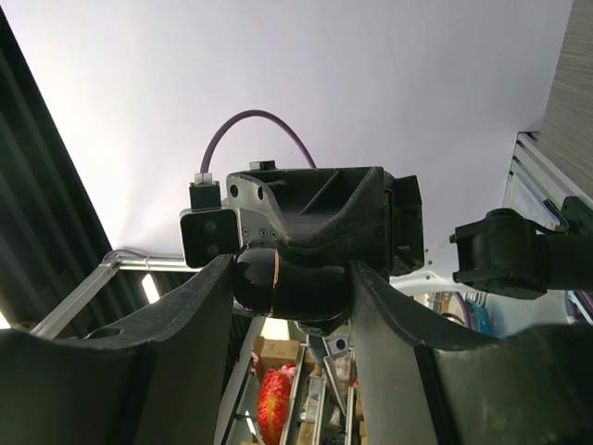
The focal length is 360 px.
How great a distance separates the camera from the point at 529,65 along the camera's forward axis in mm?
569

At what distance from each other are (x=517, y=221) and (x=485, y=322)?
0.461 m

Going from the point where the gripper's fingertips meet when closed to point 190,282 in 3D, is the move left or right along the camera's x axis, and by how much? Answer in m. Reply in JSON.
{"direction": "left", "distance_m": 0.030}

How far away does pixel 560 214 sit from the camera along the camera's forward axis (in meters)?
0.443

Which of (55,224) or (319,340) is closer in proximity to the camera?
(319,340)

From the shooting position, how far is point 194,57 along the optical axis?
0.638 meters

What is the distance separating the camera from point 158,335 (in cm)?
7.0

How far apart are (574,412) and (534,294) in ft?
1.361

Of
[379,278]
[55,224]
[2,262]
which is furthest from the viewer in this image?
[55,224]

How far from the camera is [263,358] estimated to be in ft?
13.525

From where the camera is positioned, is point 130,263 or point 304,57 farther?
point 130,263

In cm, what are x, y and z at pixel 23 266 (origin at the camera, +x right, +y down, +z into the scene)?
(-150.6, 24.4, 197.0)

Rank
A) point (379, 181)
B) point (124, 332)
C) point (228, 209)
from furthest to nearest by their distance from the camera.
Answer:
point (228, 209), point (379, 181), point (124, 332)

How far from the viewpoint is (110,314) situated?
266.8 cm

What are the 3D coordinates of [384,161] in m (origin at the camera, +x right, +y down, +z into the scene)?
(0.166, -0.115, 0.692)

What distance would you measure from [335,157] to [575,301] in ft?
1.428

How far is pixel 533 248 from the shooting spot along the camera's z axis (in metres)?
0.369

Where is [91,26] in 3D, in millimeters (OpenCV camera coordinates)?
(-365, -346, 635)

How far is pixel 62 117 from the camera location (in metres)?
0.740

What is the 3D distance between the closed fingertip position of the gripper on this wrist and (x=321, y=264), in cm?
2.0

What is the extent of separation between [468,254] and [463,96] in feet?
1.103

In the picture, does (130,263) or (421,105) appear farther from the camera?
(130,263)

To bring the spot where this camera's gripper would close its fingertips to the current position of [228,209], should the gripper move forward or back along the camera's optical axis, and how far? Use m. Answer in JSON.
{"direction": "forward", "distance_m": 0.118}

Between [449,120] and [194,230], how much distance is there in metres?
0.538

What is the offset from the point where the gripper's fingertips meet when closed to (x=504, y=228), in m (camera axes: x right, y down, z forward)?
(0.219, -0.011, 0.228)

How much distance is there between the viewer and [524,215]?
1.970ft

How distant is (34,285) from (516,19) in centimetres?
245.5
